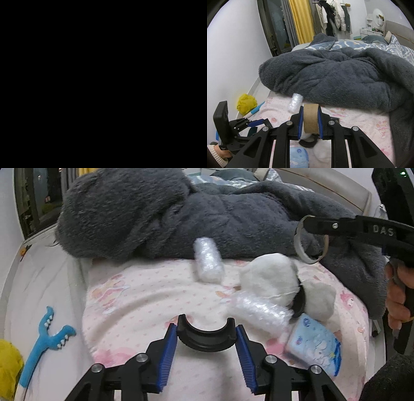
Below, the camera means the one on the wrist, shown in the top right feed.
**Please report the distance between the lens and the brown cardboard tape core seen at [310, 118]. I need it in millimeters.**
around 102 millimeters

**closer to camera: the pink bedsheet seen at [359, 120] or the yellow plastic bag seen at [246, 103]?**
the pink bedsheet

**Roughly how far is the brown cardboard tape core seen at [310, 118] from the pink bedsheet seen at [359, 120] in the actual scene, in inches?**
around 7.0 inches

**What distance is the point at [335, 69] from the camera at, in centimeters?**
around 24.9 centimeters

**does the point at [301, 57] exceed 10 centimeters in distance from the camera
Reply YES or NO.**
YES

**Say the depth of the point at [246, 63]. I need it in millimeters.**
around 1043 millimeters

